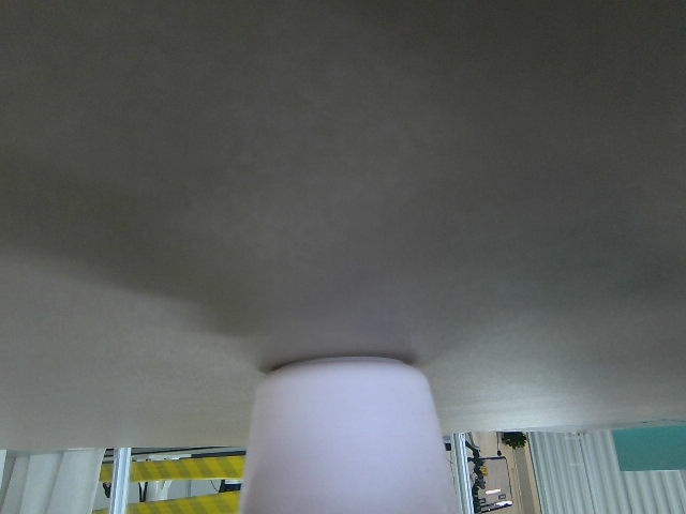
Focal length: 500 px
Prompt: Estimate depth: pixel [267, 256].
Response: approximately 75mm

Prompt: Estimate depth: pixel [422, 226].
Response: approximately 67mm

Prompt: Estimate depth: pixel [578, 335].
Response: approximately 138mm

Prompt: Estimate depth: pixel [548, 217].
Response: approximately 66mm

